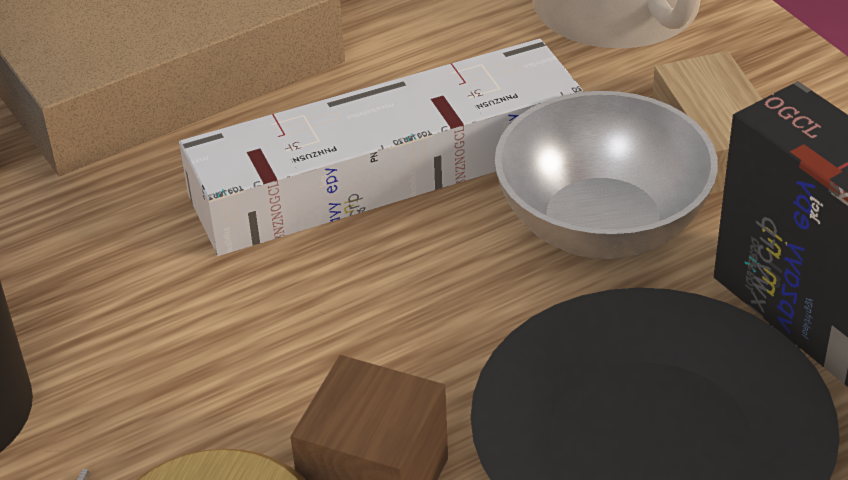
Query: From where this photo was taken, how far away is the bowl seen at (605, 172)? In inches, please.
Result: 30.8
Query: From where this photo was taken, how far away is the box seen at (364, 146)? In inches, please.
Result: 29.8
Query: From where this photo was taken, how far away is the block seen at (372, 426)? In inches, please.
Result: 24.4
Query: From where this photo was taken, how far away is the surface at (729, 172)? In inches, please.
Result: 27.2
